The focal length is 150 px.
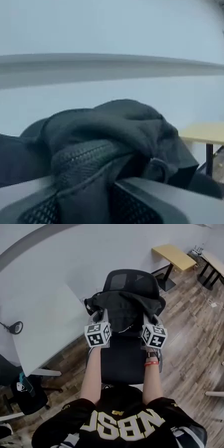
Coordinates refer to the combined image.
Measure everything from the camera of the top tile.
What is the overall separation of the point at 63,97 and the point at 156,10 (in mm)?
1217

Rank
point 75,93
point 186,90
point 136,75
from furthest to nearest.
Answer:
point 186,90
point 136,75
point 75,93

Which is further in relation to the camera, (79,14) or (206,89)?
(206,89)

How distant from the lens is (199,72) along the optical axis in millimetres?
1864

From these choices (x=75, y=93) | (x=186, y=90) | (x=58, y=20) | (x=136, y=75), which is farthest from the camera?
(x=186, y=90)

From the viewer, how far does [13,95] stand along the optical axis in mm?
765

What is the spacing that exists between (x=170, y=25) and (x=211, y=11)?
1.670m

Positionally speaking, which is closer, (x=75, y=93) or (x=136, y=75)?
(x=75, y=93)

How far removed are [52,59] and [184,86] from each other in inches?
56.82

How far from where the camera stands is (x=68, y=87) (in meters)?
0.944

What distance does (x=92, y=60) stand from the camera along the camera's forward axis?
1023 mm

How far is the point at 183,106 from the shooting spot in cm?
162.0

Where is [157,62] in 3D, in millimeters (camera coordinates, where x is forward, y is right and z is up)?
(1391, 446, 472)

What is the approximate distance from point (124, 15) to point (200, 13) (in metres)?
1.609

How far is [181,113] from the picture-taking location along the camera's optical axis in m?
1.594

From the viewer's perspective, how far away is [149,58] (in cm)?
121.9

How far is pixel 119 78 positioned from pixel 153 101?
1.335 feet

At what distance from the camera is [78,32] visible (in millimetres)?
844

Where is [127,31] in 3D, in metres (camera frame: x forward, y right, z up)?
(1.057, 0.132, 0.608)

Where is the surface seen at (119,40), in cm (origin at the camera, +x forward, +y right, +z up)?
(101.2, 6.5, 51.0)

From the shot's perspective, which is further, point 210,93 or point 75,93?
point 210,93

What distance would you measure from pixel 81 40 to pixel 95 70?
248 mm

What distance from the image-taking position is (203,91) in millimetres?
1899
